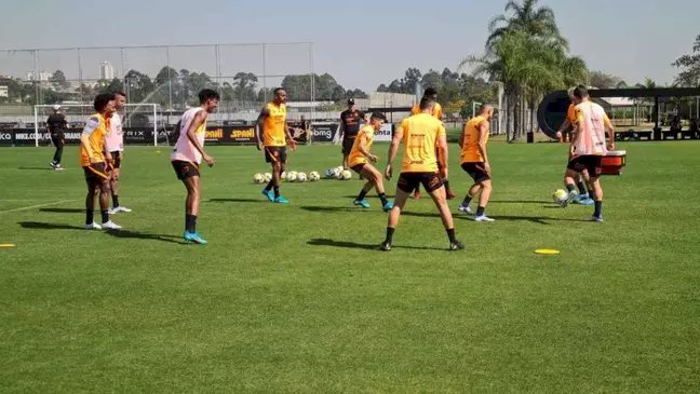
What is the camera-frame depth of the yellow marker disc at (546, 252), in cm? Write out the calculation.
Opposite edges: (534, 251), (559, 251)
Physical size across the line of sight ≈ 29.9 cm
Size in pixels = 559 - 534 = 25 px
Focal length ≈ 780 px
Depth = focal length * physical size / size in pixels = 780 * 29.9 / 25 = 932.9 cm
